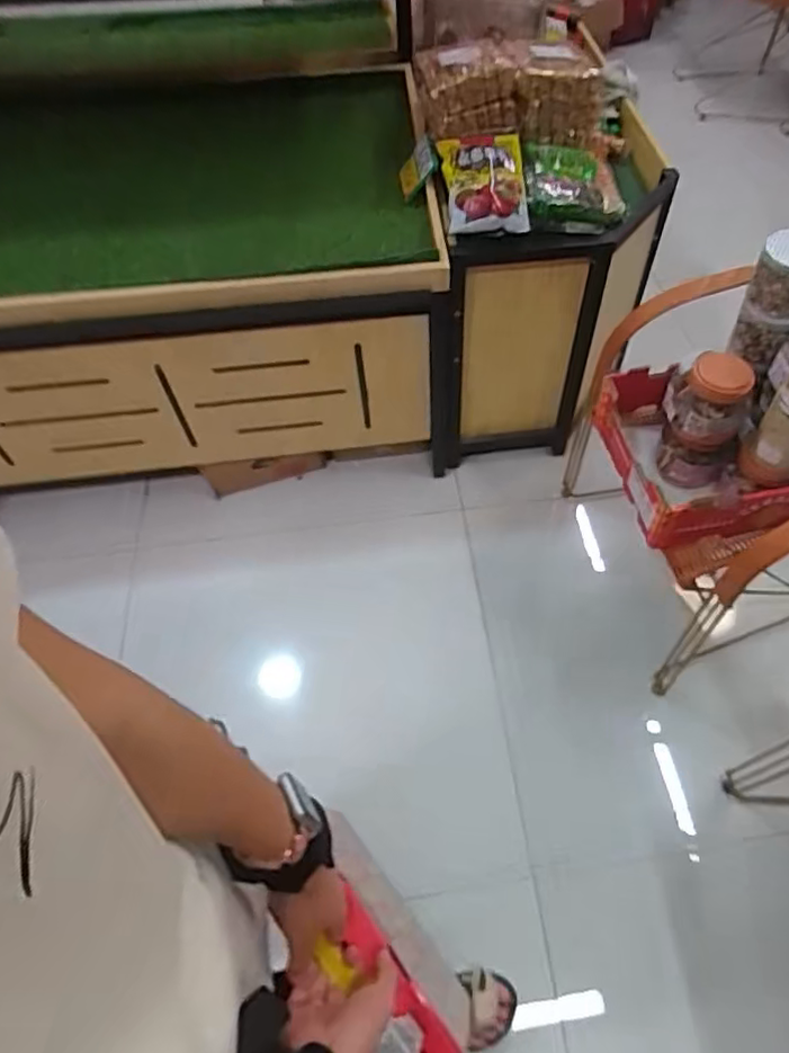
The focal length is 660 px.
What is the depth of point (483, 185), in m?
1.242
